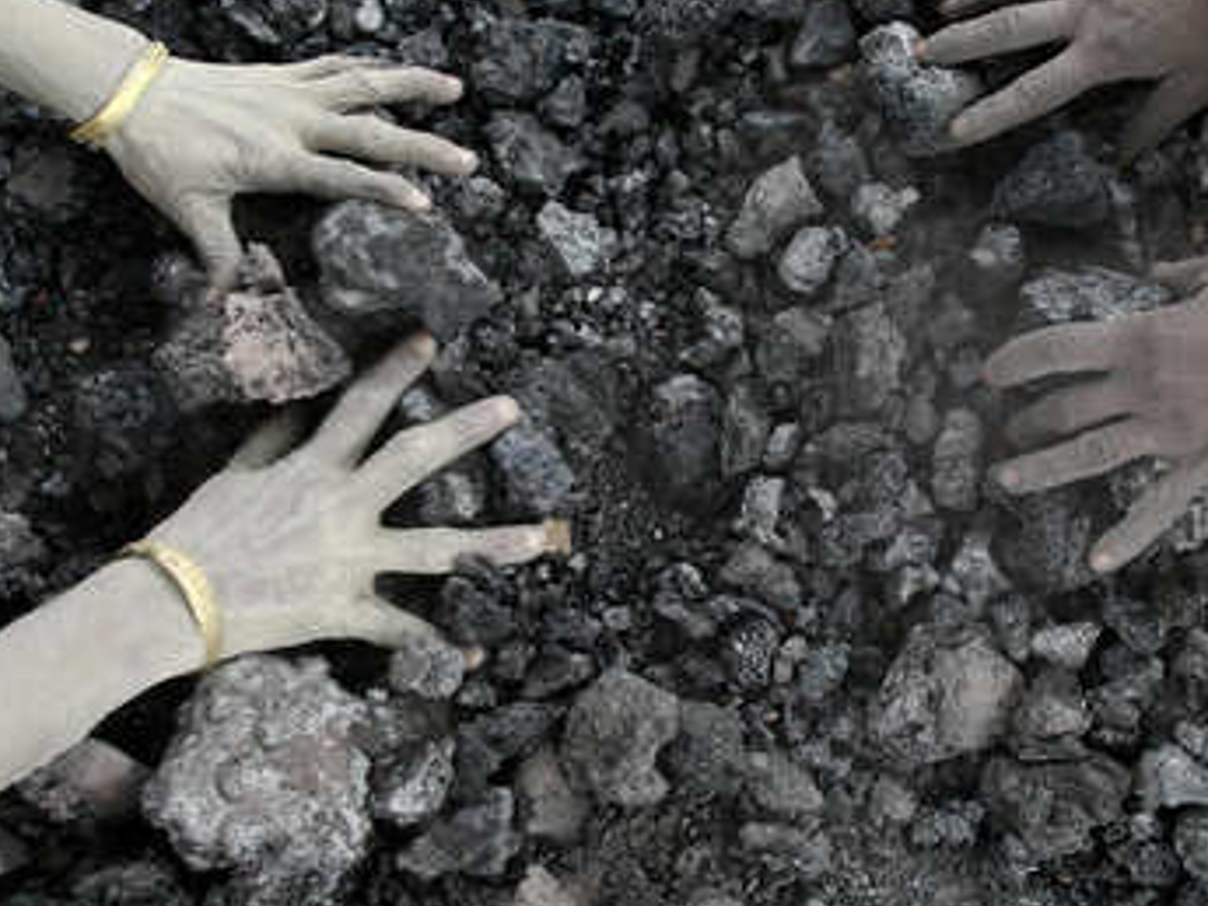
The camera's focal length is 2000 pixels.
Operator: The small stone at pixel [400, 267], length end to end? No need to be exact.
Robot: 90 millimeters
